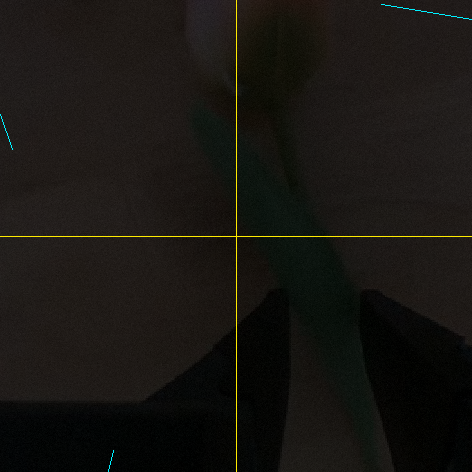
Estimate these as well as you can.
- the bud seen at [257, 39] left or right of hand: Left.
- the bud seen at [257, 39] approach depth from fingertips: 16 millimeters.
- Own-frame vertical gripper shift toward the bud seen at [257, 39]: Up.
